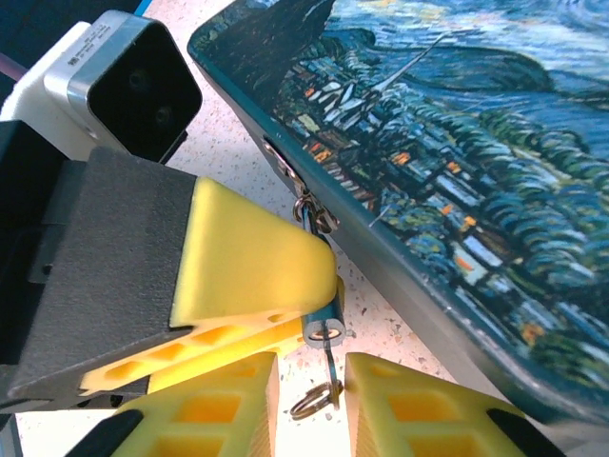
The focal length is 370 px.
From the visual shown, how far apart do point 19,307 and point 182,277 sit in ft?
0.157

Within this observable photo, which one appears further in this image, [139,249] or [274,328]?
[274,328]

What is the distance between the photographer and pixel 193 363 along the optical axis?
0.346ft

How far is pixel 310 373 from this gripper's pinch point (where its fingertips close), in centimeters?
8.8

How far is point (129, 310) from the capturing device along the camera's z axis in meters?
0.076

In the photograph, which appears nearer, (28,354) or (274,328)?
(28,354)

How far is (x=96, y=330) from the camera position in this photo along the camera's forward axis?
0.075m

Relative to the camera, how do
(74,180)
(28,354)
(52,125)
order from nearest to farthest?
(28,354) → (74,180) → (52,125)

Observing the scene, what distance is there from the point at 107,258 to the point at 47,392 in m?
0.031

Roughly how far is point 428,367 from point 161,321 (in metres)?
0.113

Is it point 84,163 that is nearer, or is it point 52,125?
point 84,163

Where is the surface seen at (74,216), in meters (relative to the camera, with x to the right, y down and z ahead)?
(-0.055, -0.004, 0.088)

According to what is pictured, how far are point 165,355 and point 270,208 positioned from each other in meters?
0.152

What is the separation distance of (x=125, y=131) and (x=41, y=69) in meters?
0.031

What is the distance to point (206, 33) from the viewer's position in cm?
13.4

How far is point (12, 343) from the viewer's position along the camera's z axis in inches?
3.48

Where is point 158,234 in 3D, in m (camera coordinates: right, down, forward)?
(-0.033, 0.001, 0.082)

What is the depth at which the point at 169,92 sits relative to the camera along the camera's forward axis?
14.3 cm

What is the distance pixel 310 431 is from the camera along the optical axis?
6.45 inches

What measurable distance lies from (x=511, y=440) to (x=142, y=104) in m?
0.142

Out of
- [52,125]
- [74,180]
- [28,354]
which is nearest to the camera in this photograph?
[28,354]

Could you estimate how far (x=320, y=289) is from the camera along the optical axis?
9.0cm

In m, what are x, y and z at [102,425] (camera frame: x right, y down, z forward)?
(-0.033, 0.032, 0.061)

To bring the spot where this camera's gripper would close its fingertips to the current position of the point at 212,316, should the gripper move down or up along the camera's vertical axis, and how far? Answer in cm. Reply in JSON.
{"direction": "up", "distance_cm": 1.7}

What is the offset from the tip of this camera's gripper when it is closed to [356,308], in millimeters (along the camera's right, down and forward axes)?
(22, 1, 82)

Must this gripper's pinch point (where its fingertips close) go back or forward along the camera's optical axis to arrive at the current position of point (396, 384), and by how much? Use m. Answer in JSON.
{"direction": "back", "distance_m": 0.020}

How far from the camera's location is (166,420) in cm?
6.2
